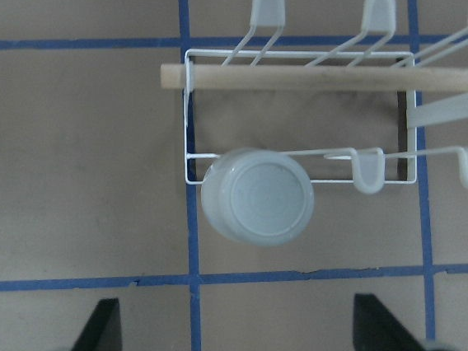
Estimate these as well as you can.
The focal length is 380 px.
Q: Looking down from my wrist, is the wooden rod at (208, 76) off to my left?
Options: No | Yes
A: Yes
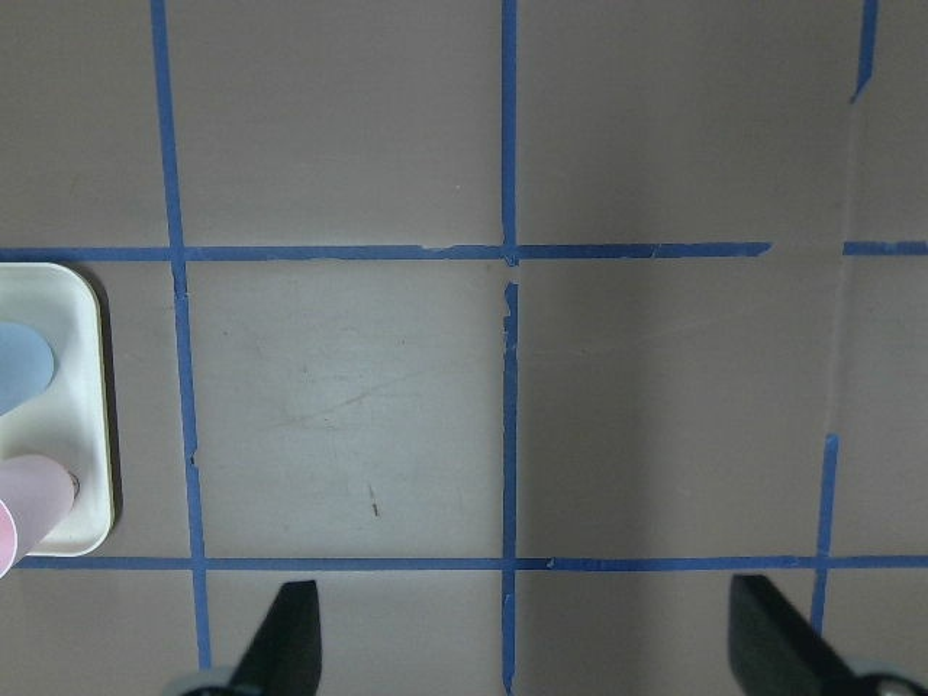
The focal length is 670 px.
Q: Looking down from my wrist, is the light blue cup at (26, 361) off to my left?
Options: No | Yes
A: Yes
